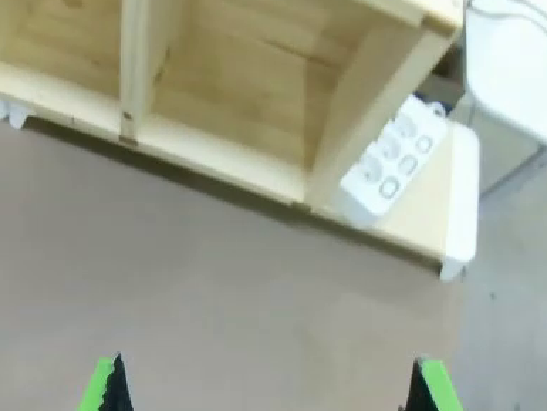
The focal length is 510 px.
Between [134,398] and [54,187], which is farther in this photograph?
[54,187]

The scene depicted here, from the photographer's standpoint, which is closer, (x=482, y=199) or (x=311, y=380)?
(x=311, y=380)

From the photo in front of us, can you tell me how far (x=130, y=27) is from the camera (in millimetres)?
363

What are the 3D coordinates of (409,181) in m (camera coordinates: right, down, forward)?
(0.148, -0.027, 0.546)

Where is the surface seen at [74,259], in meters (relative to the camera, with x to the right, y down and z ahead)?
(-0.205, 0.055, 0.502)

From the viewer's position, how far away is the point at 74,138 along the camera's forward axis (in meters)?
0.559

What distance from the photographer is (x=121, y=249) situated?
52.1 cm

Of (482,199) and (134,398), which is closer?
(134,398)

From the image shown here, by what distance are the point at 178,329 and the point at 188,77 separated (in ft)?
0.886

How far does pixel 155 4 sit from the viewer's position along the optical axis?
0.368m

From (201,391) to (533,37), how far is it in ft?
3.077

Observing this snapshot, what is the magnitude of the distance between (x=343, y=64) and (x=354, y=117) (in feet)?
0.599

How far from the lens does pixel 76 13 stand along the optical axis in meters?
0.550

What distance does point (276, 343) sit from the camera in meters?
0.522

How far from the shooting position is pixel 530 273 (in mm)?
1797

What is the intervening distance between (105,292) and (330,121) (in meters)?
0.292

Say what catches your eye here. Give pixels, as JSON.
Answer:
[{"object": "thin dark cable", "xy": [527, 6]}]

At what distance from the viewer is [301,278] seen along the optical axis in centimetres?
56.2
